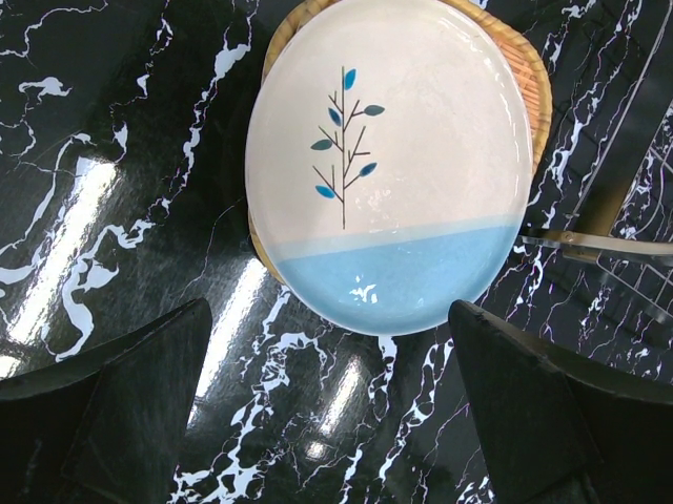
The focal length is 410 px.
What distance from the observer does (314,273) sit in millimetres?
243

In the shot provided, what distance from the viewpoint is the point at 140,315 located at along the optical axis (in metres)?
0.26

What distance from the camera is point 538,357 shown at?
0.09 m

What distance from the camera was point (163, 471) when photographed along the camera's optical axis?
10.7 cm

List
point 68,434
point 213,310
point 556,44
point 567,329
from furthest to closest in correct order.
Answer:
point 567,329
point 556,44
point 213,310
point 68,434

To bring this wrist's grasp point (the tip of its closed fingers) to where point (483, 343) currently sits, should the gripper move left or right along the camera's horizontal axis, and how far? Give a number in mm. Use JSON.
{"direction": "right", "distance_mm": 43}

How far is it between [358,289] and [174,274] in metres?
0.12

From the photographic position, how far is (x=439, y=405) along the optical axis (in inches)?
14.54

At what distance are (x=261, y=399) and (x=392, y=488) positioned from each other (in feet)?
0.53

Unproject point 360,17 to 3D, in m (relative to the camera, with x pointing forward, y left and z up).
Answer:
(0.224, -0.012, 0.132)

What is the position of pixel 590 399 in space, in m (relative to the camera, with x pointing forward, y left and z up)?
(0.068, -0.042, -0.024)

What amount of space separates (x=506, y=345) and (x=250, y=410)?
24.5cm

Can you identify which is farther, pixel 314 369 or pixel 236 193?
pixel 314 369

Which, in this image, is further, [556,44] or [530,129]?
[556,44]

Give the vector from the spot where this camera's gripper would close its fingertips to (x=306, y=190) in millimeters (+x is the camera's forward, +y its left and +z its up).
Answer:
(83, 16, 56)

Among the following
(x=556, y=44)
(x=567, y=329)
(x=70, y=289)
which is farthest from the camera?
(x=567, y=329)

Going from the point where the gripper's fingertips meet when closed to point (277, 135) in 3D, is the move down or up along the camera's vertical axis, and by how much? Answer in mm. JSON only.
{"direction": "up", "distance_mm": 83}

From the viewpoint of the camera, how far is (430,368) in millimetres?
357

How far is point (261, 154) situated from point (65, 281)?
0.14 m

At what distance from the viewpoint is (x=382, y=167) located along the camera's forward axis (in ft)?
0.82

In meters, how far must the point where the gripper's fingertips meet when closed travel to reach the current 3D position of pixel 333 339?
0.17

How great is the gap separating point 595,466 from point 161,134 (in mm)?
259

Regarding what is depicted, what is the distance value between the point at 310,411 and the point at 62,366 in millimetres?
259

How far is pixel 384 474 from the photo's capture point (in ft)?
1.18

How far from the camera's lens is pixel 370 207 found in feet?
0.83

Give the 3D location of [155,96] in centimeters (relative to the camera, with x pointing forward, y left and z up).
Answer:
(24.3, 10.9, 9.6)

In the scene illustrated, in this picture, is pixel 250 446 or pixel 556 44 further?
pixel 556 44
